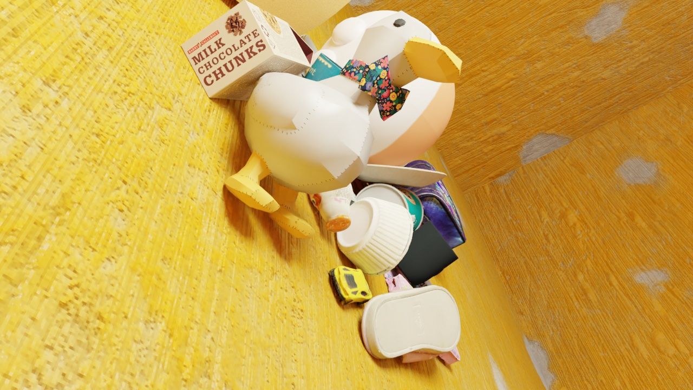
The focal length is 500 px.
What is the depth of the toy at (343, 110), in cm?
54.7
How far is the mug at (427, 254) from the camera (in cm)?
90.8
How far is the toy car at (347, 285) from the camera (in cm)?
67.0
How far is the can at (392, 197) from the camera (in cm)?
89.8
